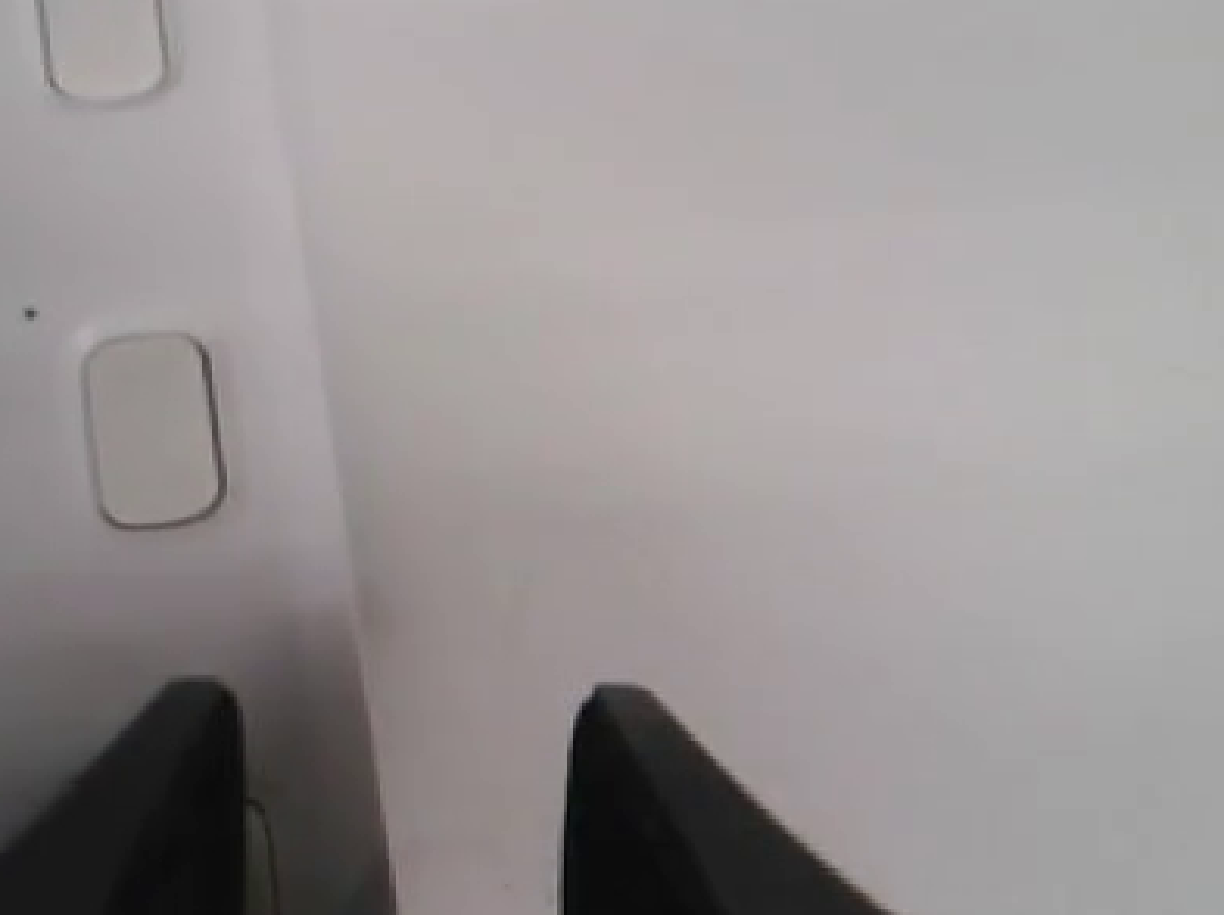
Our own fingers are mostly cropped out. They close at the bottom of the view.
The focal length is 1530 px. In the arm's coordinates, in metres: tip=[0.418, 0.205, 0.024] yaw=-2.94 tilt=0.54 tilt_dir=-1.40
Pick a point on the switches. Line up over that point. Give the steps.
Switches: pixel (266, 891)
Spot straight below the gripper: (395, 860)
Gap right in the image ≈ -0.012 m
Gap up in the image ≈ -0.002 m
Image right, in the arm's axes = (cos(yaw), sin(yaw)) = (cos(-2.94), sin(-2.94)) = (-0.980, -0.200)
Image up, in the arm's axes = (-sin(yaw), cos(yaw)) = (0.200, -0.980)
Move = gap right · image right + gap up · image up = -0.012 · (-0.980, -0.200) + (-0.002) · (0.200, -0.980) = (0.011, 0.004) m
Goal = tip + move = (0.418, 0.205) + (0.011, 0.004) = (0.429, 0.209) m
Distance to move = √(0.011² + 0.004²) = 0.012 m
Lined up before the move (within 0.02 m)? 0.012 < 0.02, so yes
